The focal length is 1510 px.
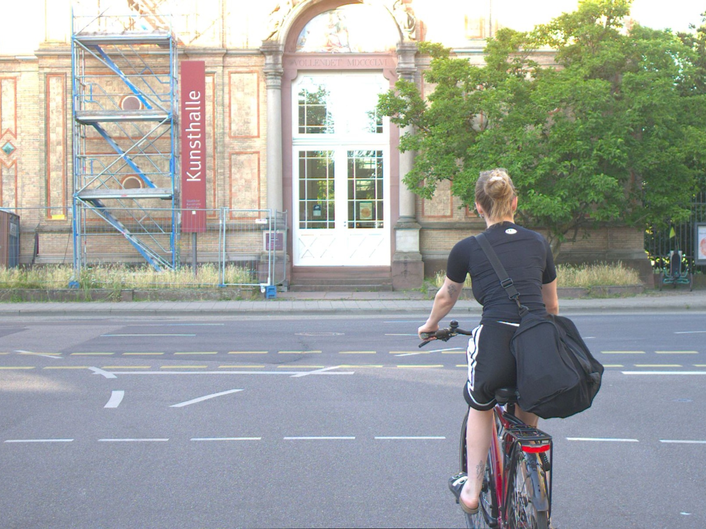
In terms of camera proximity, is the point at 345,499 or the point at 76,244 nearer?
the point at 345,499

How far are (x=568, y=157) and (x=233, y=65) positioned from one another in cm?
1005

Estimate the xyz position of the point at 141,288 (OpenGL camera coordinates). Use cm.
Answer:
(-510, -57, -3649)

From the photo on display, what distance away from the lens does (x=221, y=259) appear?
40.7 metres

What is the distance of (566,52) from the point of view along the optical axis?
40612 millimetres

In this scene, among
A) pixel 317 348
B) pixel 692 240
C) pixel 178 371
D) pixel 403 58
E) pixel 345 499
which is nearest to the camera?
pixel 345 499

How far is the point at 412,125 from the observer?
40740 mm

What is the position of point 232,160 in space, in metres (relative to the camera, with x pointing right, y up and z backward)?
(-3.24, 2.78, -40.76)

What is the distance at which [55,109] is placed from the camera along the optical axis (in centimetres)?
4094

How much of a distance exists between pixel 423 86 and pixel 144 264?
930cm

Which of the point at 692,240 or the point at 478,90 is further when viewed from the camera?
the point at 692,240

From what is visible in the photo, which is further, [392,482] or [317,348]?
[317,348]

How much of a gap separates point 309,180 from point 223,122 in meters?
2.79

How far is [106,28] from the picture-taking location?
40.8 meters

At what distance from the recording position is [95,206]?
4088cm

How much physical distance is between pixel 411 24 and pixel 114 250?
1001 centimetres

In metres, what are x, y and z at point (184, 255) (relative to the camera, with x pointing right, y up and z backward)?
(-4.54, 0.23, -40.77)

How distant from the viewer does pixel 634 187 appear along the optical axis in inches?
1600

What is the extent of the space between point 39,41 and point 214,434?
31.5 meters

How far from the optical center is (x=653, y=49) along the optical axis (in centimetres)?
3532

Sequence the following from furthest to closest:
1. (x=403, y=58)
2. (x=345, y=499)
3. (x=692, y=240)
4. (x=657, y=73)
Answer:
(x=692, y=240) > (x=403, y=58) > (x=657, y=73) > (x=345, y=499)

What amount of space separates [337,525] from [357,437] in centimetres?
369

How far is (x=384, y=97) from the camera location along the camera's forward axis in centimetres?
4112
